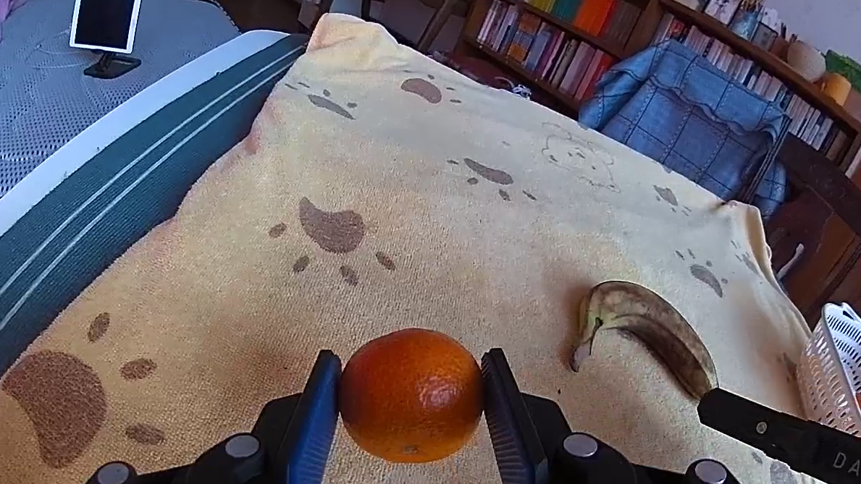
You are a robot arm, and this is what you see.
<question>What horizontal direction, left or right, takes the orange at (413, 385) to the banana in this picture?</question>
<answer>Right.</answer>
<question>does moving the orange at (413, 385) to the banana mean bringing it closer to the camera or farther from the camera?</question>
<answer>Farther.</answer>
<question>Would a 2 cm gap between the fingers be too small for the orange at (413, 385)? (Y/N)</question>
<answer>Y.</answer>
